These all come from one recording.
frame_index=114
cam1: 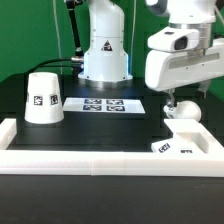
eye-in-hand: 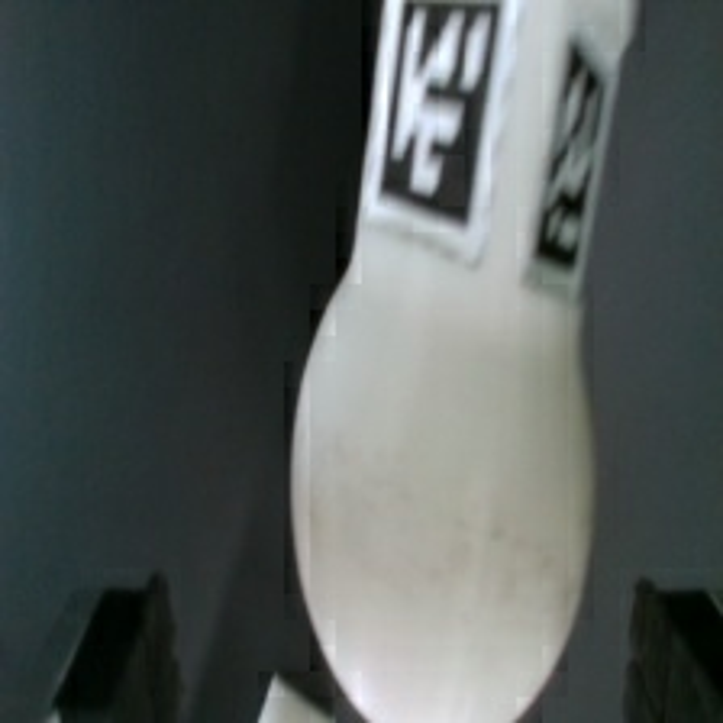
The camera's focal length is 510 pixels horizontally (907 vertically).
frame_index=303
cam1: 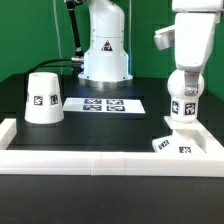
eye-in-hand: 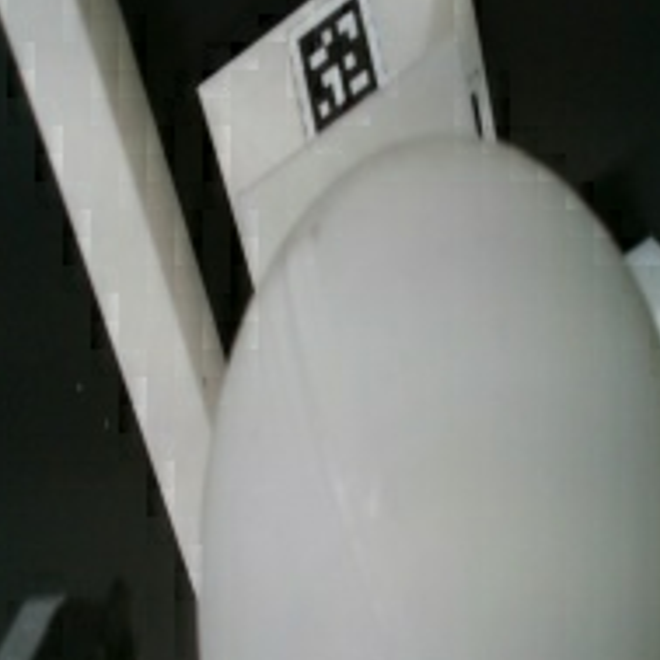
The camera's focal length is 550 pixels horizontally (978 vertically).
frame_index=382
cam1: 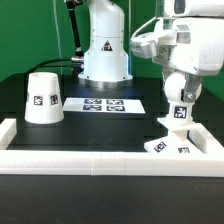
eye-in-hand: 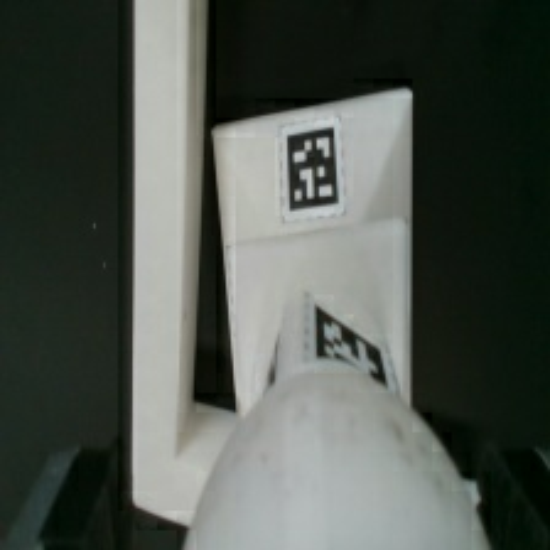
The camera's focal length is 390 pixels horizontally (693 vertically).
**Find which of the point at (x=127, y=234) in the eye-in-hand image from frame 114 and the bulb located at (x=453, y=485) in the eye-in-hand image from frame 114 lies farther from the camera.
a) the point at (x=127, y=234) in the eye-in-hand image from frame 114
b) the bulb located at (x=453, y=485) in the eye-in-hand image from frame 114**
a) the point at (x=127, y=234) in the eye-in-hand image from frame 114

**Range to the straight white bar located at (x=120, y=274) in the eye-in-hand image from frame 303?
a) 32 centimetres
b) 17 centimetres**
b) 17 centimetres

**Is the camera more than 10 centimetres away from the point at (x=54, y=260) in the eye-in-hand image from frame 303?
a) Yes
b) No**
a) Yes

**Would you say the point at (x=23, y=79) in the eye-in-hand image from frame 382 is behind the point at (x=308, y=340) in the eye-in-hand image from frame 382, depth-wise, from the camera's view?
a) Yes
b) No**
a) Yes

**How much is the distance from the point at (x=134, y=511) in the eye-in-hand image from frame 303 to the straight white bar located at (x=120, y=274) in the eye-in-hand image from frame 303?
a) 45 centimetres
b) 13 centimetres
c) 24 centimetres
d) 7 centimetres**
d) 7 centimetres

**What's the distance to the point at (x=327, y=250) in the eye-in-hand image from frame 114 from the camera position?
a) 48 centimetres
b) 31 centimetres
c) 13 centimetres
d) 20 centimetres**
c) 13 centimetres

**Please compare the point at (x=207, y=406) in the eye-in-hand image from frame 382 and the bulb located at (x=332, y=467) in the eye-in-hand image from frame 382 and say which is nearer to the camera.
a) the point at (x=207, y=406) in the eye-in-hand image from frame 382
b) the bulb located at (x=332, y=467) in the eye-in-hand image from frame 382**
b) the bulb located at (x=332, y=467) in the eye-in-hand image from frame 382

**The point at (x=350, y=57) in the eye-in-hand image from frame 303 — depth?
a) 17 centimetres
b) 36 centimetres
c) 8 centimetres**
a) 17 centimetres

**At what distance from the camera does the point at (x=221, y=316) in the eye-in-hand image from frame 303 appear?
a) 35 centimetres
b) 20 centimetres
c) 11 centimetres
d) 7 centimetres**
b) 20 centimetres

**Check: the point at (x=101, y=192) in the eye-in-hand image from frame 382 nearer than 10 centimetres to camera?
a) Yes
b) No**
b) No

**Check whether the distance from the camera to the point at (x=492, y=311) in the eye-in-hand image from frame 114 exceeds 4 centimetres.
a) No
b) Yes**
b) Yes

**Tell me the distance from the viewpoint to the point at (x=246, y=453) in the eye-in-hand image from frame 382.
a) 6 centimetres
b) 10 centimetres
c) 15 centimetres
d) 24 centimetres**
a) 6 centimetres

